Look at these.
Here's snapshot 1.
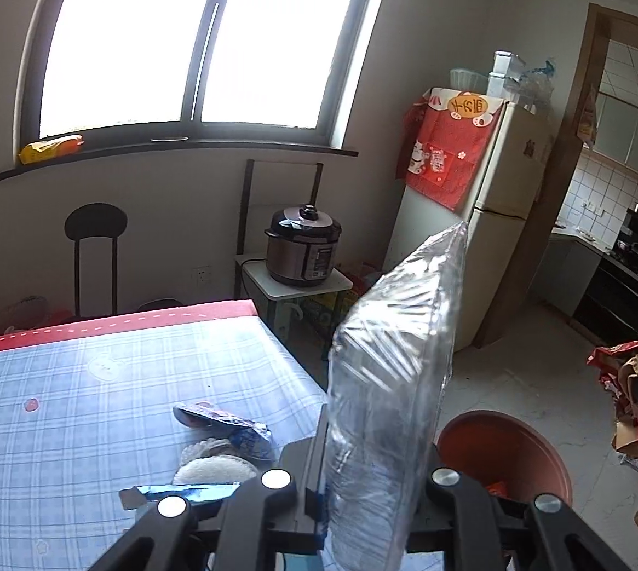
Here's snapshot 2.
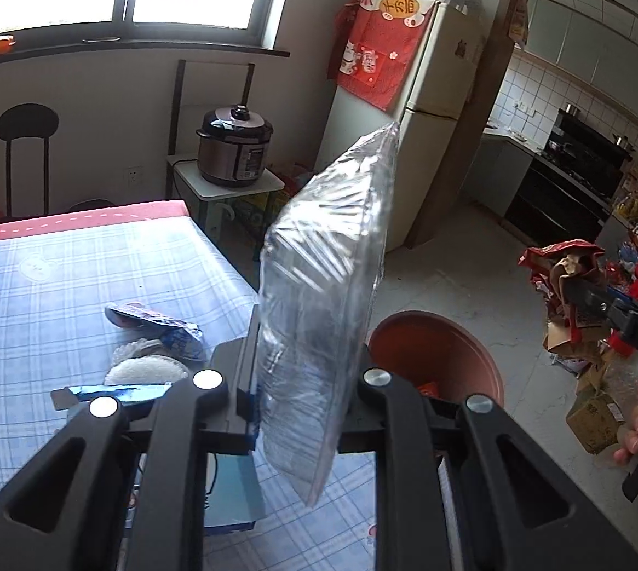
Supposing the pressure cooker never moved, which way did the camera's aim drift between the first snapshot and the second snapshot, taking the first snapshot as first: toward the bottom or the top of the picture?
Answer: The bottom.
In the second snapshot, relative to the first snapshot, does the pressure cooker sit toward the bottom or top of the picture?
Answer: Top.
